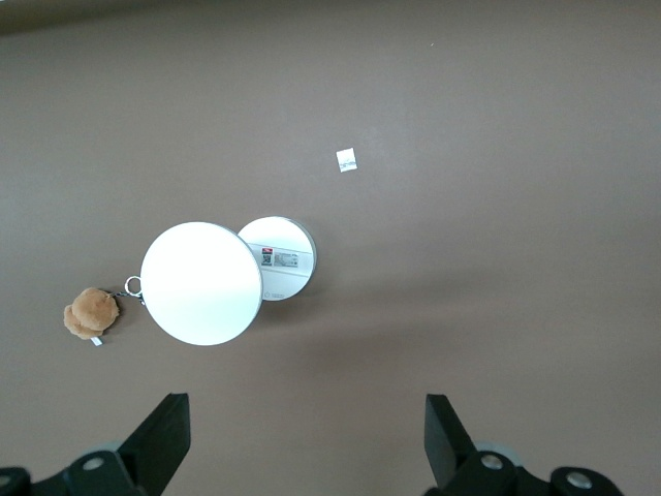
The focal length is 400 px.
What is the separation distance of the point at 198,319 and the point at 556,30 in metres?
0.58

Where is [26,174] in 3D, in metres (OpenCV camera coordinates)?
(-0.465, -0.119, 0.600)

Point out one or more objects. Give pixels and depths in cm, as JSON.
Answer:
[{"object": "orange-brown plush", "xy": [91, 311], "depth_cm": 57.7}, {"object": "small white scrap", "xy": [347, 159], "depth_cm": 56.8}, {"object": "disc", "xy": [199, 282], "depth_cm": 36.9}]

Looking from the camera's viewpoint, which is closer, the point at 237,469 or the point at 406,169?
the point at 406,169

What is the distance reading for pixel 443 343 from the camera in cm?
58.9

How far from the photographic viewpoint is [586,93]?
53.8 centimetres

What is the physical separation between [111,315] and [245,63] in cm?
41.8

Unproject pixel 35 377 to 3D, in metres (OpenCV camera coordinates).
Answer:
(-0.479, 0.201, 0.637)

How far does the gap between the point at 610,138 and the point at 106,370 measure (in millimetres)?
818

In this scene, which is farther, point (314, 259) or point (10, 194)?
point (10, 194)

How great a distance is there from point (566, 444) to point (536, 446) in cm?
4.4

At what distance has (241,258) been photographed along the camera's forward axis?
1.192ft

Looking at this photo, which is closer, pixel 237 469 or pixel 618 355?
pixel 618 355

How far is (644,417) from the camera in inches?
22.92

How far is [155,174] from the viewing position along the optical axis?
1.928ft

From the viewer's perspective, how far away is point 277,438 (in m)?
0.62

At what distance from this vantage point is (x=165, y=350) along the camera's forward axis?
618mm

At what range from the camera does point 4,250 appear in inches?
24.24
